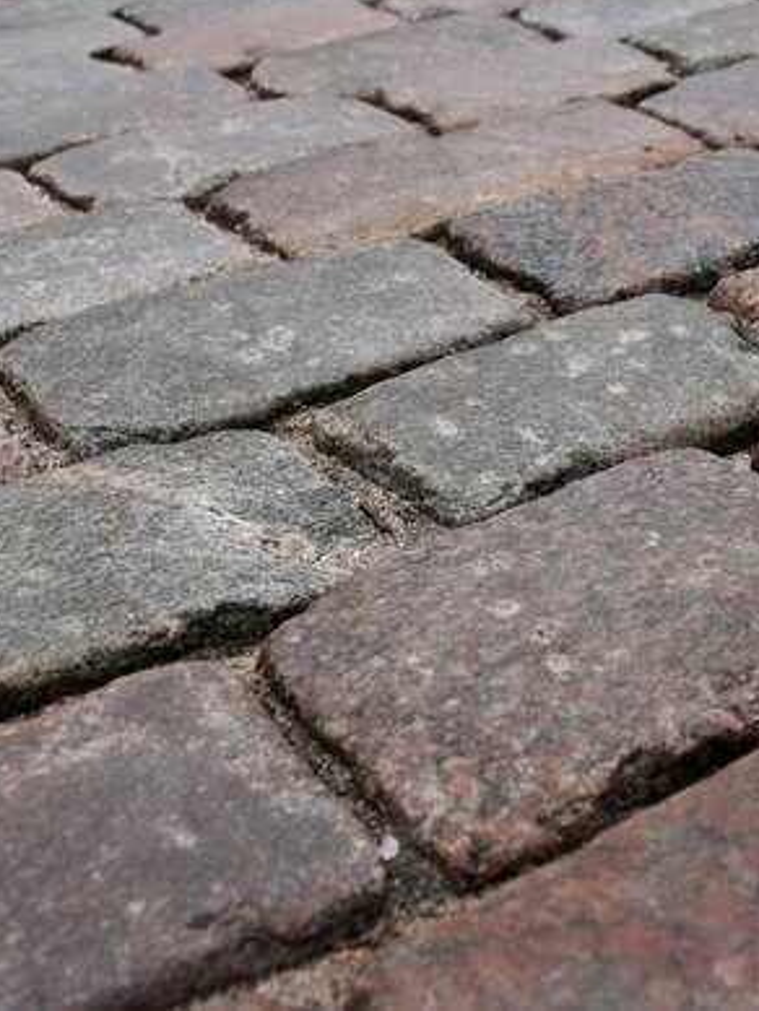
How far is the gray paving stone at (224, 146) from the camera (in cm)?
81.8
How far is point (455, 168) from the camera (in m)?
0.77
